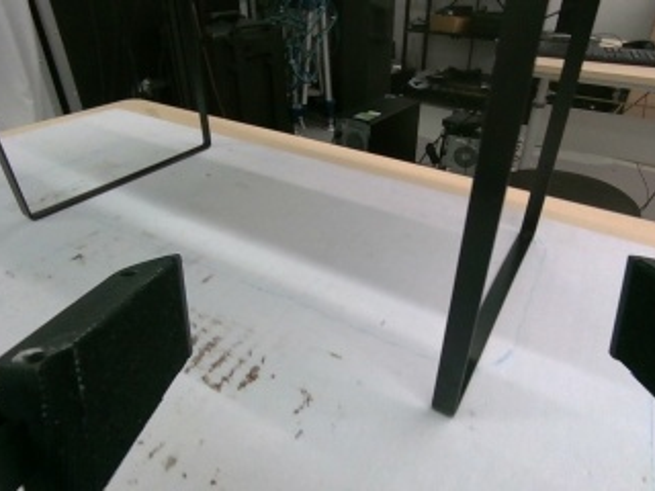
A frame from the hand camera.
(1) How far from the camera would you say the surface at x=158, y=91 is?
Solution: 208.0 centimeters
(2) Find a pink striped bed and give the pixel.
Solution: Not in frame
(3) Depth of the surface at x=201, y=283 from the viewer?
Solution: 31.0 centimeters
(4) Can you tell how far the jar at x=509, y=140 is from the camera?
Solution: Not in the image
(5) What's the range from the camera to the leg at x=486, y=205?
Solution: 15.3 centimeters
